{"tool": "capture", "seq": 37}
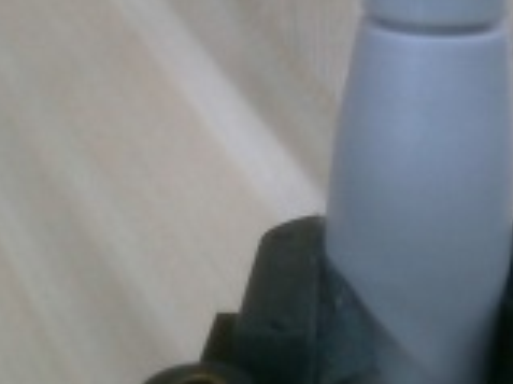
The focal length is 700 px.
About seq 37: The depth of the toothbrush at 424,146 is 7.8 centimeters.
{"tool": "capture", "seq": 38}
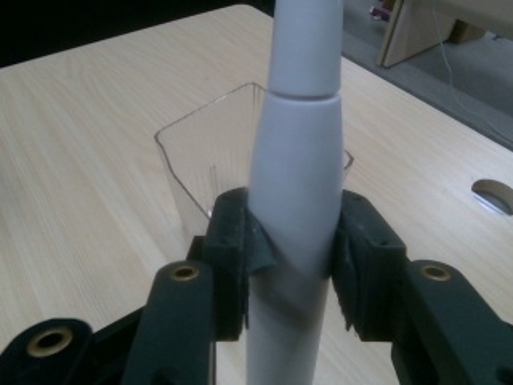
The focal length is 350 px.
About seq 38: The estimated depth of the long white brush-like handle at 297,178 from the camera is 8.1 centimeters.
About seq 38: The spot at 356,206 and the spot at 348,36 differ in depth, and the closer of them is the spot at 356,206.
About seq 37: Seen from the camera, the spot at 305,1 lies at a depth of 23.9 centimeters.
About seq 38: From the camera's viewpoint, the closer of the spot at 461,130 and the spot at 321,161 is the spot at 321,161.
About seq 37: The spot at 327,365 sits 8.5 centimeters from the camera.
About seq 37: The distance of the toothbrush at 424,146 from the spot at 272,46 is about 21.0 centimeters.
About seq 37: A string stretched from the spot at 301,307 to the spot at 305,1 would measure 18.0 centimeters.
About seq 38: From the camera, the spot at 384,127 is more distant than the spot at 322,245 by 34.9 centimeters.
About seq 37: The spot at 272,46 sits 28.0 centimeters from the camera.
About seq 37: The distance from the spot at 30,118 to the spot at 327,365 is 21.1 centimeters.
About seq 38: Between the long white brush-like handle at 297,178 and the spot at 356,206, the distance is 2.2 centimeters.
